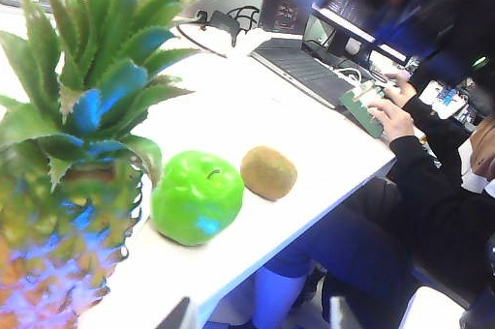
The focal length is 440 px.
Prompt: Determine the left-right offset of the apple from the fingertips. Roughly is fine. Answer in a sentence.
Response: The side offset from the fingertips to the apple works out to 8 centimeters to the left.

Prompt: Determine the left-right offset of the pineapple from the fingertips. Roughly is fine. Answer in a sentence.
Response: The side offset from the fingertips to the pineapple works out to 10 centimeters to the left.

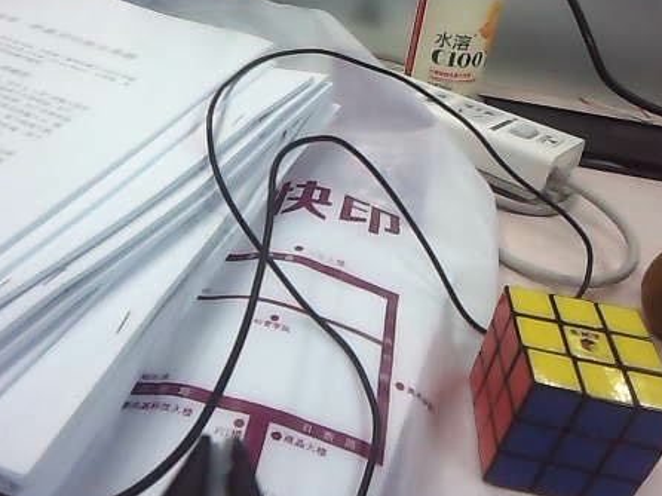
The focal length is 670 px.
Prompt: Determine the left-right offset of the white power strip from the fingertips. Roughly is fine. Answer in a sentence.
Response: The side offset from the fingertips to the white power strip works out to 17 centimeters to the right.

